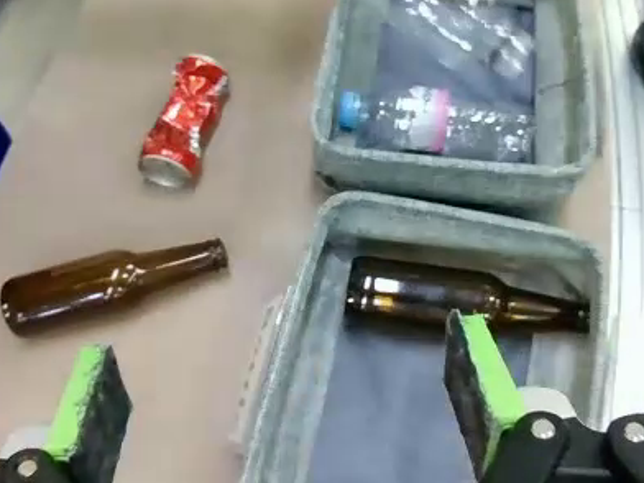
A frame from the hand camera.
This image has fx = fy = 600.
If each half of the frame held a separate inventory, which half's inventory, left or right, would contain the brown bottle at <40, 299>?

Left.

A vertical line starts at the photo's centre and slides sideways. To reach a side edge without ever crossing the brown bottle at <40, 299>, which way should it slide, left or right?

Right.

